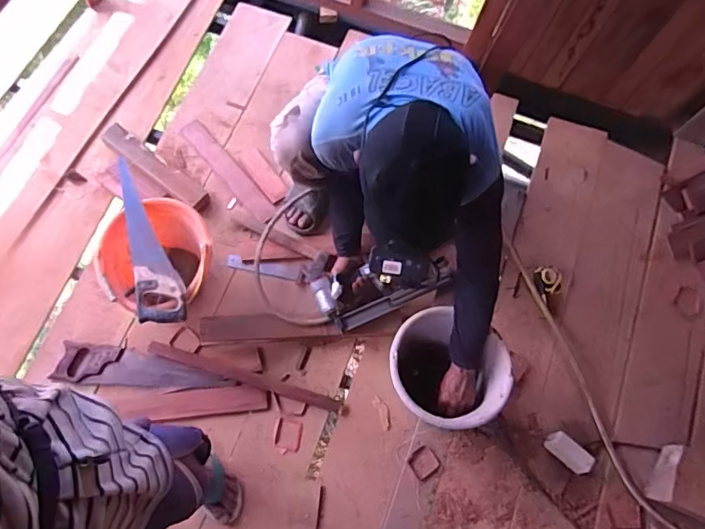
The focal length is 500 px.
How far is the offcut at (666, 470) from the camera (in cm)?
126.8
